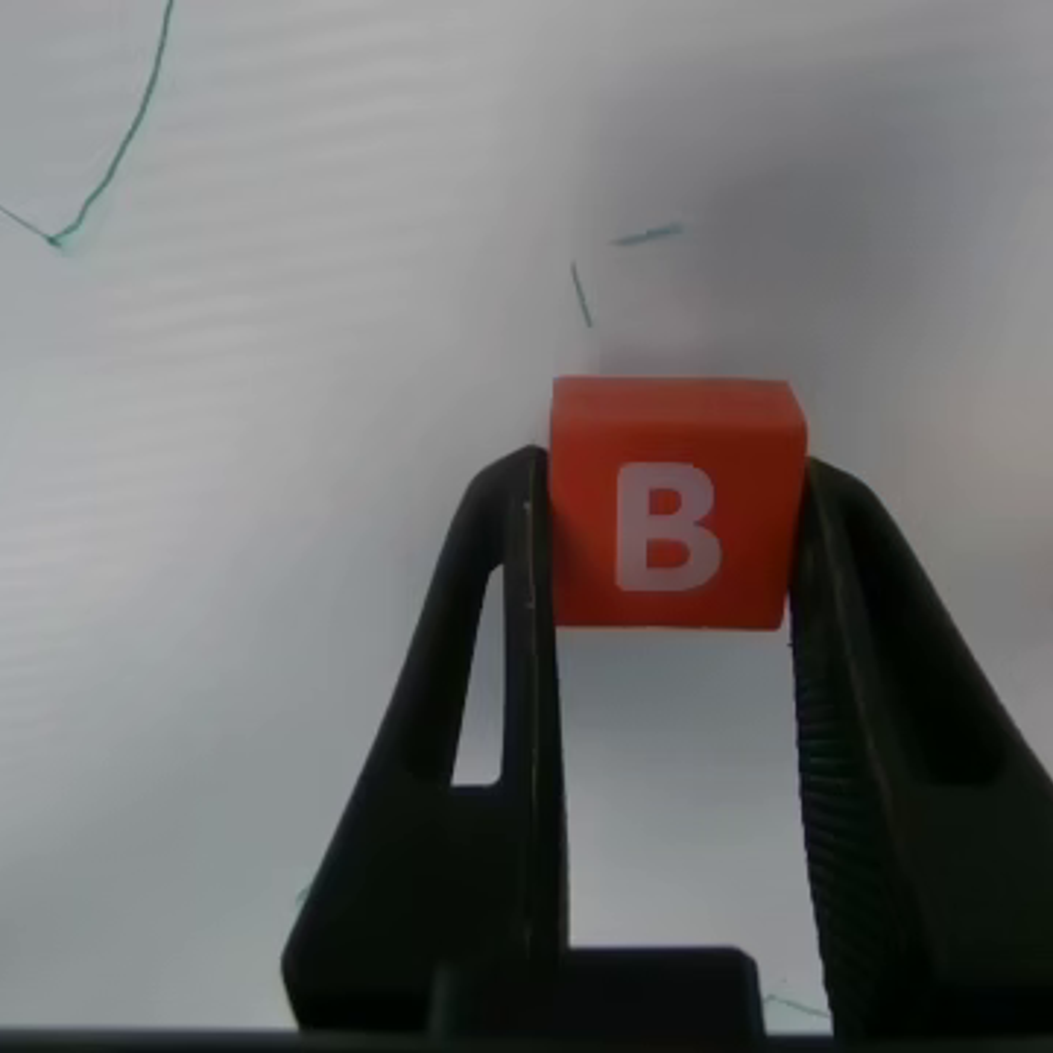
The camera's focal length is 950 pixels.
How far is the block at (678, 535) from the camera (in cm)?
12.0
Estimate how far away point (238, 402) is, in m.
0.16
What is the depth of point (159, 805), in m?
0.20
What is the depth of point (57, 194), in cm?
14.1
